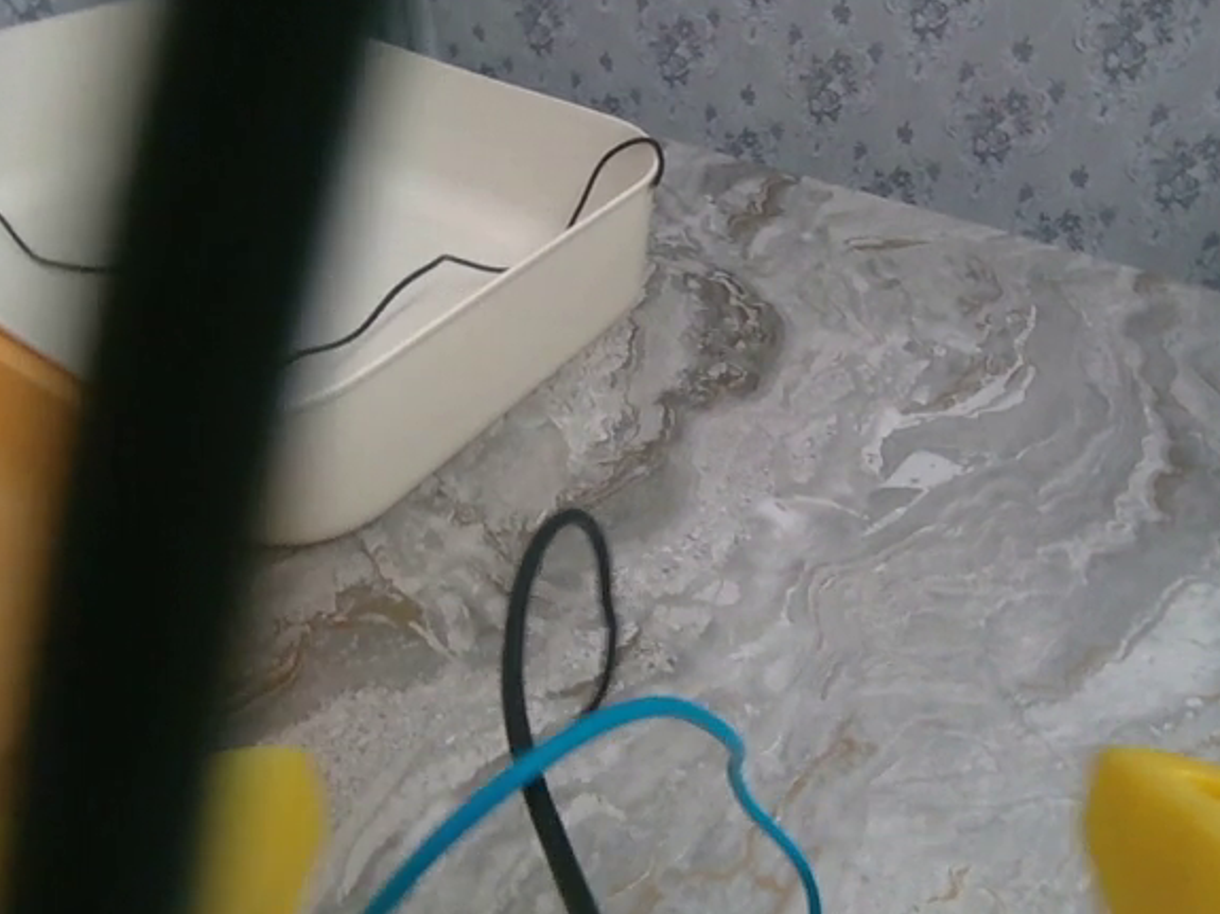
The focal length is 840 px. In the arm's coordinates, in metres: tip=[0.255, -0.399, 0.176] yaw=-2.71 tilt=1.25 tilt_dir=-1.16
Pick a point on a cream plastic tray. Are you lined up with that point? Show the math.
Cream plastic tray: at (465, 164)
Where the gripper would land if lowered vertically: below the image
Offset right in the image ≈ -0.122 m
Offset up in the image ≈ 0.410 m
Image right, in the arm's axes = (cos(yaw), sin(yaw)) = (cos(-2.71), sin(-2.71)) = (-0.908, -0.418)
Image up, in the arm's axes = (-sin(yaw), cos(yaw)) = (0.418, -0.908)
Move = offset right × image right + offset up × image up = -0.122 × (-0.908, -0.418) + 0.410 × (0.418, -0.908) = (0.282, -0.321) m
Target = tip + move = (0.255, -0.399) + (0.282, -0.321) = (0.537, -0.720) m
Length of the move = √(0.282² + (-0.321)²) = 0.427 m
Lined up (within 0.02 m)? 0.427 ≥ 0.02, so no
